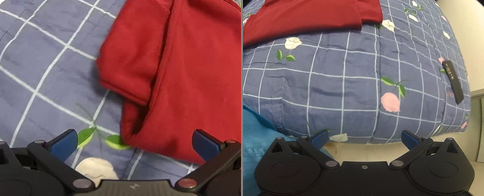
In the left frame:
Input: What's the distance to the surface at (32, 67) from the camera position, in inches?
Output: roughly 7.7 inches
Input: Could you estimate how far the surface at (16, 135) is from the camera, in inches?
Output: roughly 6.9 inches
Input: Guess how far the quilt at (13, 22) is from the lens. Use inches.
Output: roughly 7.9 inches
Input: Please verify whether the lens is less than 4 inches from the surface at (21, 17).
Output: nope
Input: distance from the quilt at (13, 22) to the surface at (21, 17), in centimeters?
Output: roughly 1.4 centimeters
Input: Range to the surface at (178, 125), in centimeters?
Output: roughly 19.3 centimeters
